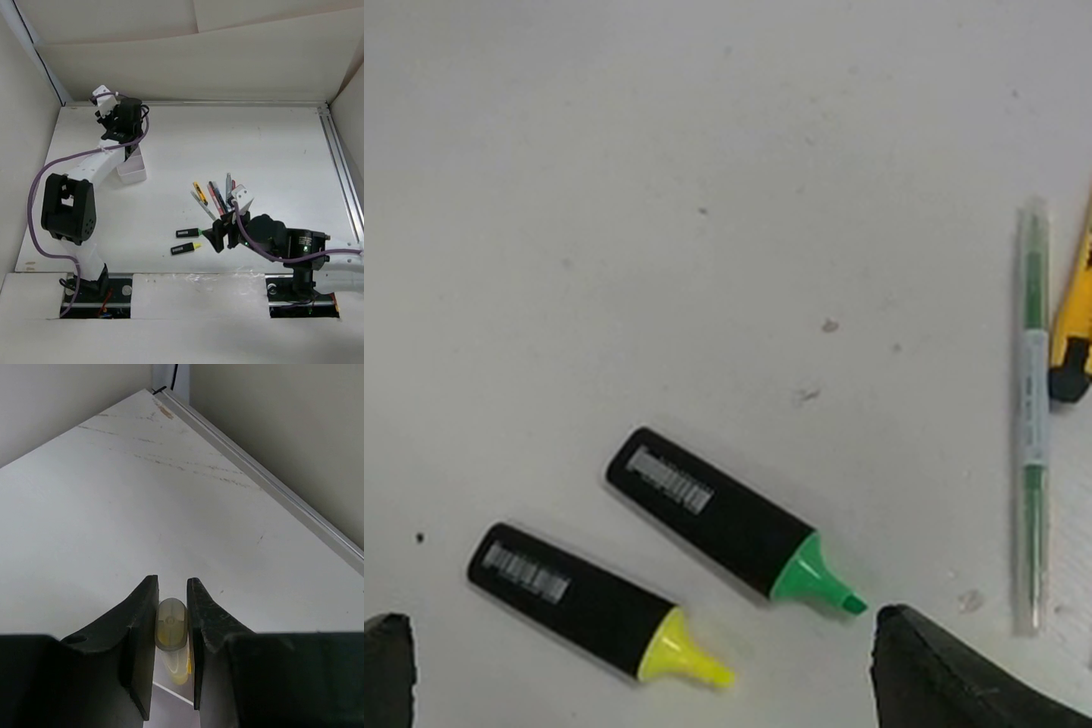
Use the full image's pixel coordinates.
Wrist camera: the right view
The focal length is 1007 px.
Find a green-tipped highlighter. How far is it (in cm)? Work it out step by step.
Location: (730, 518)
Endpoints: (717, 568), (762, 495)
Size in the image = √((762 - 717)² + (568 - 495)²) = 86 px
True size ≈ 2.8 cm
Distance from the camera = focal length · true size / size in the image = 1007 · 2.8 / 86 = 32.8 cm
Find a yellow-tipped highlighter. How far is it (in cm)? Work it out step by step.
Location: (593, 605)
Endpoints: (477, 553), (733, 681)
Size in the image = √((733 - 477)² + (681 - 553)²) = 286 px
True size ≈ 9.8 cm
Distance from the camera = focal length · true size / size in the image = 1007 · 9.8 / 286 = 34.5 cm
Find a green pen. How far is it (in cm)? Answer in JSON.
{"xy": [1032, 407], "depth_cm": 32.5}
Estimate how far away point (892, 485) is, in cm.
33.6
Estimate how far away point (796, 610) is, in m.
0.33
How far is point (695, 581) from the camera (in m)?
0.34
